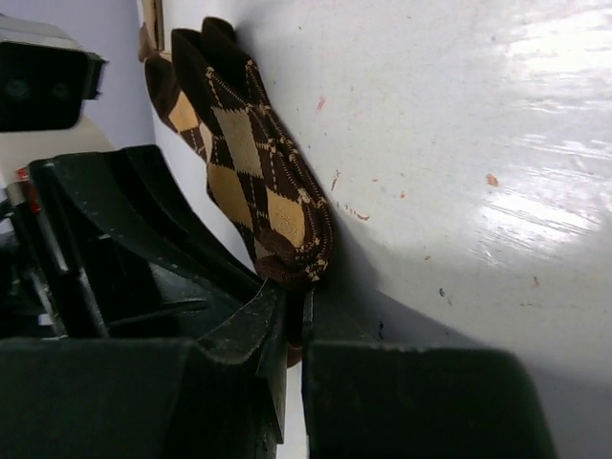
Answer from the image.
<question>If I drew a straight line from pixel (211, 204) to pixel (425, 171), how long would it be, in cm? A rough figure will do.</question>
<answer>26</answer>
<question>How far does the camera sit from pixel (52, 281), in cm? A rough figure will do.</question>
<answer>17</answer>
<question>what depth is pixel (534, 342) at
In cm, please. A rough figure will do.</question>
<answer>7</answer>
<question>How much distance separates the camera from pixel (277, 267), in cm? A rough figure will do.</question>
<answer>14</answer>
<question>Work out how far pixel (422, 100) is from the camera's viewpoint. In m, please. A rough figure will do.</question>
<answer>0.09</answer>
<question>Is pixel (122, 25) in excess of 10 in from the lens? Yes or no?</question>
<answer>Yes</answer>
